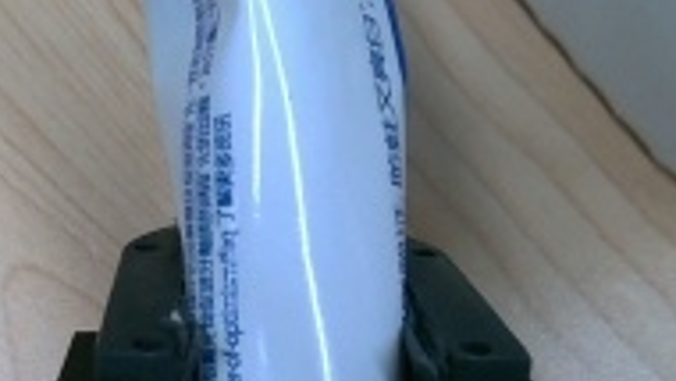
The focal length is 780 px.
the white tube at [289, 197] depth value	7.9 cm
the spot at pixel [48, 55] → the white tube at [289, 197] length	9.2 cm
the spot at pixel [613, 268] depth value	15.0 cm
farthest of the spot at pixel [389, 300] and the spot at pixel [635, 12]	The spot at pixel [635, 12]
